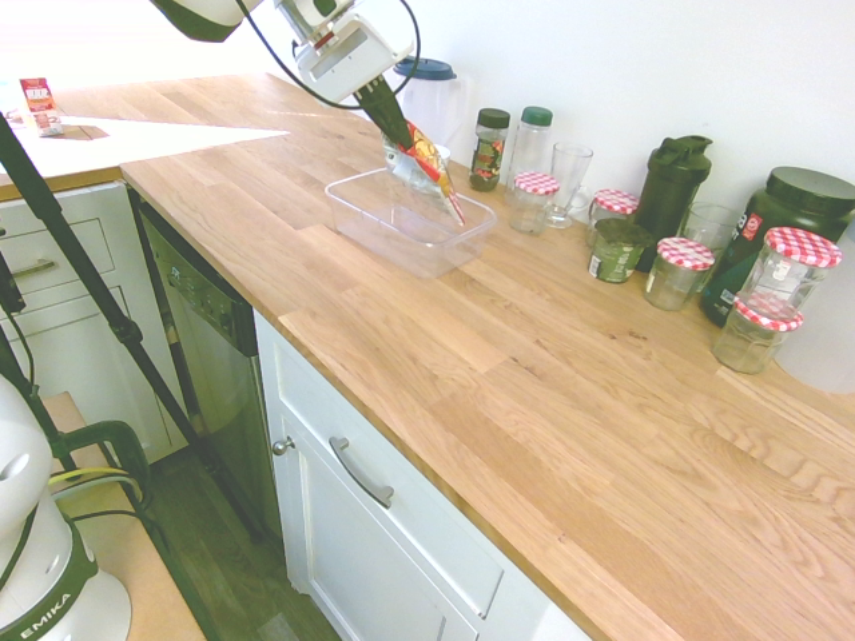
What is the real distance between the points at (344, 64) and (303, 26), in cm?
6.3
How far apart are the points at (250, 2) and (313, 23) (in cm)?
8.3
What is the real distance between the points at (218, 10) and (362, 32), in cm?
15.7
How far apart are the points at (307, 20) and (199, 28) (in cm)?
12.6
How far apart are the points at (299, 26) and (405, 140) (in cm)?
18.5
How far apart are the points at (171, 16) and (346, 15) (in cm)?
18.1
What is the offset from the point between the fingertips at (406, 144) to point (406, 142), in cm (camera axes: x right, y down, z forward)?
0.0, 0.0, -1.0
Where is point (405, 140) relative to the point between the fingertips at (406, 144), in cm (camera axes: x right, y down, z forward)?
-0.1, -0.1, -1.2
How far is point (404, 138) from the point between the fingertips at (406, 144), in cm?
1.5
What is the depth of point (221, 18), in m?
0.551
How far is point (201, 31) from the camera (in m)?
0.552
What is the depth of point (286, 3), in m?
0.613
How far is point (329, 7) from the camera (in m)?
0.591
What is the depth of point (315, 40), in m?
0.644
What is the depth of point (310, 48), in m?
0.682
